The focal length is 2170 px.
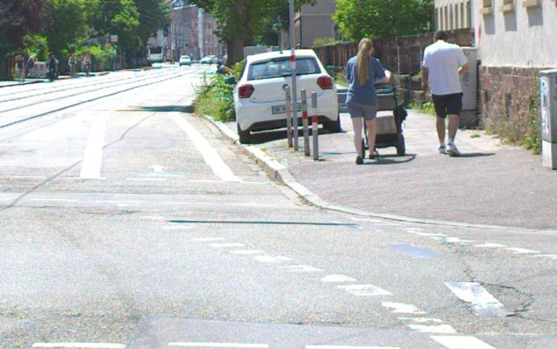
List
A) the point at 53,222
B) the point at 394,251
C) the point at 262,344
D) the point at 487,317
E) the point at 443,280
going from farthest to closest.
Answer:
the point at 53,222 → the point at 394,251 → the point at 443,280 → the point at 487,317 → the point at 262,344

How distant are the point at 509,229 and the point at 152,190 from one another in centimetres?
574

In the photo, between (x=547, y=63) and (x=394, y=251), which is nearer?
(x=394, y=251)

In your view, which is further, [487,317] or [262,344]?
[487,317]

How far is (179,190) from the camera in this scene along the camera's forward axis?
2420 cm

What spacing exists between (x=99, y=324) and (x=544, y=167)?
537 inches

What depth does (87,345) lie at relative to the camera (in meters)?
11.3

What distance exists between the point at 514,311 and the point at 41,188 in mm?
11764

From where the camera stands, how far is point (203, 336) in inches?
454

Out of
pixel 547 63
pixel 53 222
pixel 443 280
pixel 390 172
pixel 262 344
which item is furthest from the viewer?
pixel 547 63

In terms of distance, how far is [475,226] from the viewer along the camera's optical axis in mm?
19788

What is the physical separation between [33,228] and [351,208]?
4.53m

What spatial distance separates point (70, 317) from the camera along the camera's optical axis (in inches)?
484

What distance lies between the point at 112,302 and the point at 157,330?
1142 mm

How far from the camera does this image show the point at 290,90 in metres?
35.5

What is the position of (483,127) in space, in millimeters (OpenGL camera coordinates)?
(3248, 743, -34432)

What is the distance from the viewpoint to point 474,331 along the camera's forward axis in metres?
12.3

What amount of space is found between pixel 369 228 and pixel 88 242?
311 cm

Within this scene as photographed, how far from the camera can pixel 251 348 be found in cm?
1118

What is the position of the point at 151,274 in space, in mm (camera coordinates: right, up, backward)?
(-859, -672, -14666)

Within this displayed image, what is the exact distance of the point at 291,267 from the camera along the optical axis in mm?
15211

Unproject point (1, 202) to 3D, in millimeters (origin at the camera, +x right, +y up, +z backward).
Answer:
(-2808, -278, -21959)
